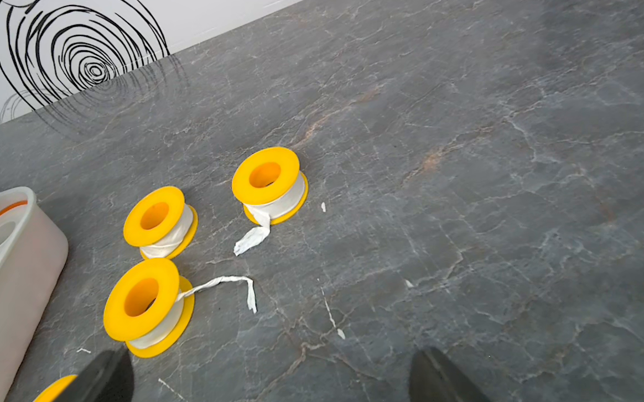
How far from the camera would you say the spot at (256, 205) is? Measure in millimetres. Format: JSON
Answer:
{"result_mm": 276}
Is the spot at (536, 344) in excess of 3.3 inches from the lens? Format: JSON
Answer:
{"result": true}
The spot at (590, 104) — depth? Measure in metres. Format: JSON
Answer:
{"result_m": 0.277}
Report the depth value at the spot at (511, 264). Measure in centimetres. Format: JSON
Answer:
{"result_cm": 22.8}
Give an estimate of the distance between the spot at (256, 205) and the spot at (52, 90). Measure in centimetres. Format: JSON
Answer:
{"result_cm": 60.1}
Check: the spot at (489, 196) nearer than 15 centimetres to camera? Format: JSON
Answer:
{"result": false}
